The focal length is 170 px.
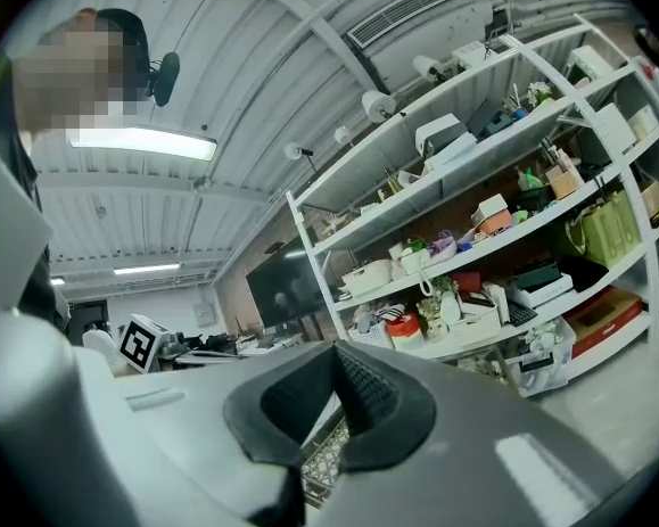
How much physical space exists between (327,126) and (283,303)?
2.031m

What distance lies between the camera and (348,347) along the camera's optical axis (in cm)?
10.1

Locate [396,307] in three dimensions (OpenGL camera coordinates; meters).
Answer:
(0.429, -0.288, -1.046)

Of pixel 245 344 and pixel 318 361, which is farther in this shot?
pixel 245 344

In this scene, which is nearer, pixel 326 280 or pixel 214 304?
pixel 326 280

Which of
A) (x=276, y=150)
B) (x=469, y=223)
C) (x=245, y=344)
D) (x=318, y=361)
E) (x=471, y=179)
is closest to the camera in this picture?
(x=318, y=361)

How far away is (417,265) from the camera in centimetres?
85.5

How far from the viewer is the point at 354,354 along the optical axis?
0.314ft

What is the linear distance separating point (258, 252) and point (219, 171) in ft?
4.717

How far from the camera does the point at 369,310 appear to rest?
3.983 feet

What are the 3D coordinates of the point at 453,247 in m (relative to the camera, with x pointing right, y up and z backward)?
(0.629, 0.076, -0.754)

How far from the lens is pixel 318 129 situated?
1.657m

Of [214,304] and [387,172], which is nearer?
[387,172]

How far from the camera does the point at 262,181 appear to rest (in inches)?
85.45

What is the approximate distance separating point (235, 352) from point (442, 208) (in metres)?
3.025

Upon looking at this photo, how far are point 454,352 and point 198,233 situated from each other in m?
3.659

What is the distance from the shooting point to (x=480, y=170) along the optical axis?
2.495ft

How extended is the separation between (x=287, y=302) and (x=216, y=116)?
1873mm

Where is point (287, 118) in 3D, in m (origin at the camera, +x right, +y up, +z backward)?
(-0.443, 1.468, -1.407)

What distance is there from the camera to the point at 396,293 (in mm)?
1476

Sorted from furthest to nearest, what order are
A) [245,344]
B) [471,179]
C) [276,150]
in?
[245,344] > [276,150] > [471,179]

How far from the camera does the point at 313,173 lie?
6.381ft

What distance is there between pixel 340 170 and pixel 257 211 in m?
2.046
